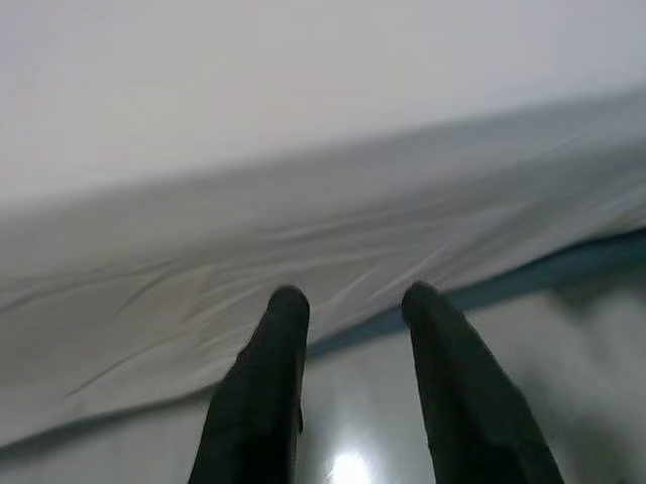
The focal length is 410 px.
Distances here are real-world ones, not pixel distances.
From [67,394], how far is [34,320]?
0.136 m

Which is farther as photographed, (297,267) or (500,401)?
(297,267)

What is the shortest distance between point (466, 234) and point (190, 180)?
204mm

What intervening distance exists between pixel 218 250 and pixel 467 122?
0.158 m

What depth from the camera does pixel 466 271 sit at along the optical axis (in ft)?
1.197

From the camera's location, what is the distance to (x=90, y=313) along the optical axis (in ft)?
0.854

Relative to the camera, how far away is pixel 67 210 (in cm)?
19.8

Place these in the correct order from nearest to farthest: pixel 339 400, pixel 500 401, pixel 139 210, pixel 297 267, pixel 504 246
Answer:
pixel 500 401, pixel 139 210, pixel 297 267, pixel 504 246, pixel 339 400

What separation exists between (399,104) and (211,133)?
0.320 ft

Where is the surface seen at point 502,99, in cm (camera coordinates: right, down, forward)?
(9.7, -7.8, 22.3)

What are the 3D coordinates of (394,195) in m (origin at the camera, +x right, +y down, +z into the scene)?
(0.041, -0.028, 0.243)

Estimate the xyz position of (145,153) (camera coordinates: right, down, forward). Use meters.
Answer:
(-0.086, -0.043, 0.199)

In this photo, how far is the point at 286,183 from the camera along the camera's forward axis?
21.7 cm

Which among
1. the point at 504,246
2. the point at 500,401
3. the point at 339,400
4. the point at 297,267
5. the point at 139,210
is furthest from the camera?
the point at 339,400

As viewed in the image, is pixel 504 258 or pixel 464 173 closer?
pixel 464 173

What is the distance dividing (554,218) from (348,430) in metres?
0.386

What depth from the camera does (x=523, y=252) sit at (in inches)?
14.32

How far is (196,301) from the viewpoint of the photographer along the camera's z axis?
28.4 cm

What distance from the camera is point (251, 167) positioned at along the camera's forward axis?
208 mm

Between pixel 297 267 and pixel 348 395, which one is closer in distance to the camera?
pixel 297 267

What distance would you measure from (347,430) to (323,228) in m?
0.402

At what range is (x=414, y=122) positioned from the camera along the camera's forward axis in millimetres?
216

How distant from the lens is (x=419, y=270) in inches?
13.31
